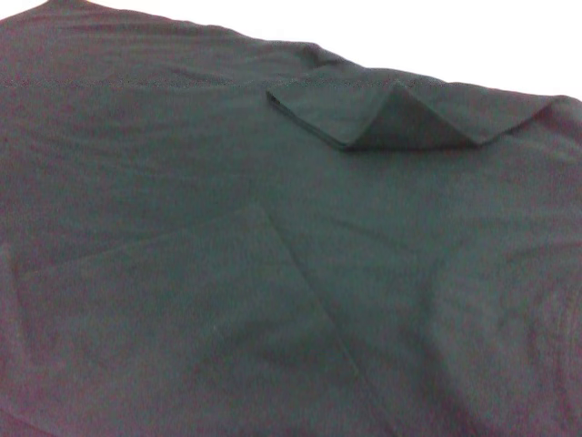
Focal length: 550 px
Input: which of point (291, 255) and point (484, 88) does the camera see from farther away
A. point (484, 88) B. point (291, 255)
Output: A
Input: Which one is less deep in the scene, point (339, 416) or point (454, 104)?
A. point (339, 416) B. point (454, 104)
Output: A
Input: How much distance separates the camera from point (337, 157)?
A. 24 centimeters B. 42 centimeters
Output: B
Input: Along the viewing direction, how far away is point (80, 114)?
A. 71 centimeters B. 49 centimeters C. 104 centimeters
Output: B
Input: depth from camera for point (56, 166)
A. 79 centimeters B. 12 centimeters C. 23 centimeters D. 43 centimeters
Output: D
